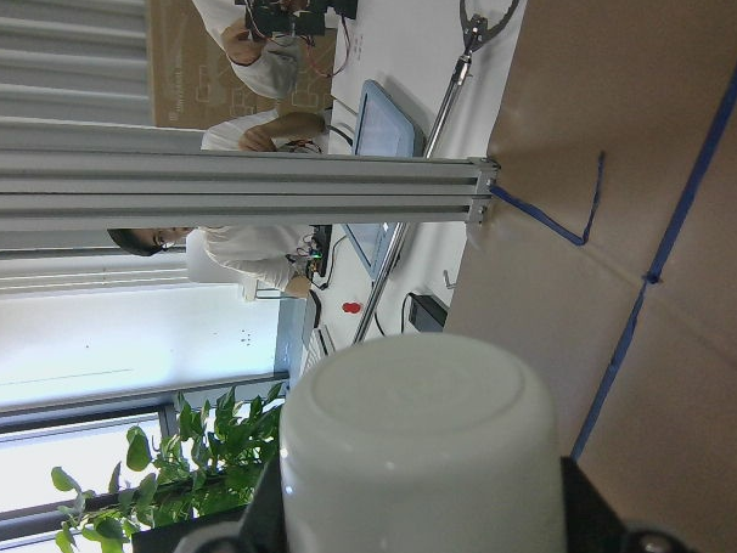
Question: How far does the point at (535, 315) sit from the point at (479, 113), in cm? Tell me briefly.
Answer: Close to 31 cm.

Question: does the point at (337, 481) sit closer to the lens than the point at (96, 164) does
Answer: yep

Question: What depth does the camera see the point at (479, 113) at, in cm? Tell me briefly.
Answer: 74 cm from the camera.

Question: What's the depth of the point at (535, 315) in this frame, in cm? Tell me briefly.
Answer: Around 56 cm.

Question: What's the range from the camera to the point at (707, 258), in cm? Answer in a sentence.
Answer: Its depth is about 39 cm.

